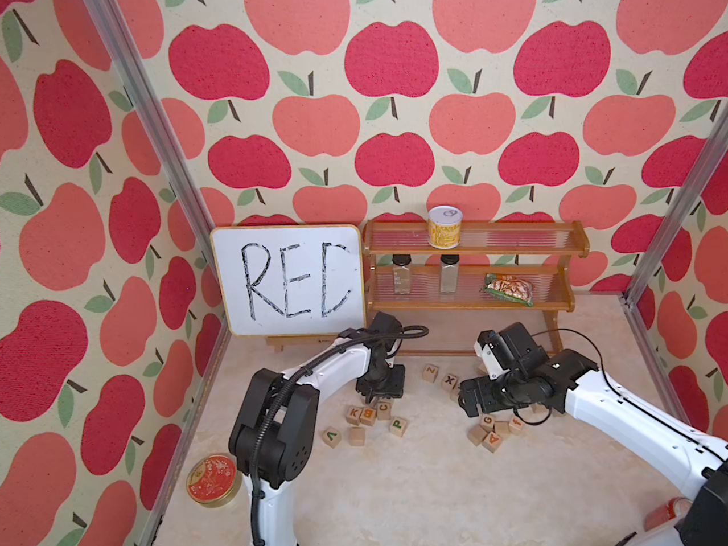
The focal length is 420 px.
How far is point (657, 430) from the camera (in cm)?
48.5
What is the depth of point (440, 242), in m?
0.90
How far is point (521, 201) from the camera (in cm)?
104.6
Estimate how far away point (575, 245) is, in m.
0.95
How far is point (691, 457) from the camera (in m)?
0.45
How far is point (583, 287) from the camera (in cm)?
123.7
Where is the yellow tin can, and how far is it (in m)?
(445, 224), 0.877 m
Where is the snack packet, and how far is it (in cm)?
(521, 289), 95.4 cm
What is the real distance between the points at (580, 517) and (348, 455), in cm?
49.6
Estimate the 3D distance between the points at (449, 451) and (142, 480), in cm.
64.2
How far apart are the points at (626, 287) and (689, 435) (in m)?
0.88
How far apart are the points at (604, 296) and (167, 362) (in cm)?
117.4
